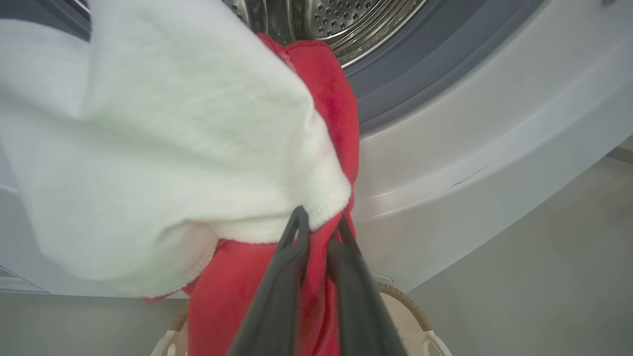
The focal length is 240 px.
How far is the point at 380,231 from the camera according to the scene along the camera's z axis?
0.808 feet

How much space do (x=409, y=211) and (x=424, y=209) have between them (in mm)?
13

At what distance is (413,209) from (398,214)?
14 millimetres

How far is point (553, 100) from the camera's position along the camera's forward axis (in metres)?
0.147

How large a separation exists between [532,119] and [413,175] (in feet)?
0.288

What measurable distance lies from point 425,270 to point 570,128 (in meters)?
0.228

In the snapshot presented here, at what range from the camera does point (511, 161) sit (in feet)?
0.592

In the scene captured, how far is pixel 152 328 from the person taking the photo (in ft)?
1.092

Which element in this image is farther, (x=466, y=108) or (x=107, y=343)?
(x=107, y=343)

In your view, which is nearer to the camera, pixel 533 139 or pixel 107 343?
pixel 533 139

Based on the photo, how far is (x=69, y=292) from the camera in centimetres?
32.5

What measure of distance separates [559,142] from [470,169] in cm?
5.9

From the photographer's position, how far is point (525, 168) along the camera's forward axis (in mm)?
180

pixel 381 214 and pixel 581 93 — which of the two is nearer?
pixel 581 93

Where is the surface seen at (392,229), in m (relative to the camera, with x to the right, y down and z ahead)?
(0.078, 0.043, 0.245)

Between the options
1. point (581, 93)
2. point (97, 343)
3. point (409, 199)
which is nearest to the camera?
point (581, 93)

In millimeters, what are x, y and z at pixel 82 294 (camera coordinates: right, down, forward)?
(-339, 156, 331)

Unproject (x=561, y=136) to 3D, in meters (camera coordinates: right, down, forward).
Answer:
(0.172, -0.035, 0.160)

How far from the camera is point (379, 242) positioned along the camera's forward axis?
0.862 ft

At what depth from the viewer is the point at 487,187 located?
195 millimetres

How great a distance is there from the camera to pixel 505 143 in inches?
6.83

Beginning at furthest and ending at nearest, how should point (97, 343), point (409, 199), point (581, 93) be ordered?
point (97, 343) → point (409, 199) → point (581, 93)

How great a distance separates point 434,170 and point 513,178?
0.196 feet
